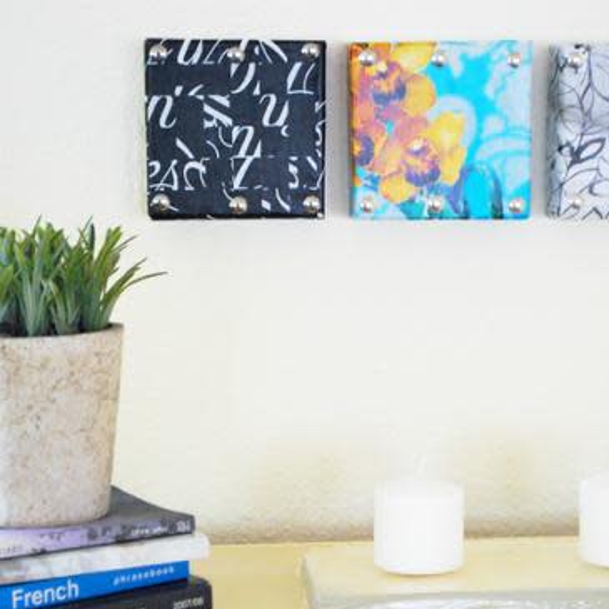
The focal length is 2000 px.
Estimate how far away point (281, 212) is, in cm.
109.8
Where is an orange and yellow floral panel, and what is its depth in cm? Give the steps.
Pixel: (441, 129)
Opposite edges: (351, 137), (529, 124)
Apparent size = √((529 − 351)² + (137 − 124)²) = 178 px
Real size ≈ 9.8 cm
Distance from the camera = focal length × real size / apparent size = 2000 × 9.8 / 178 = 110.1 cm
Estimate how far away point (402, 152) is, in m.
1.102
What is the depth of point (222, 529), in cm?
113.9
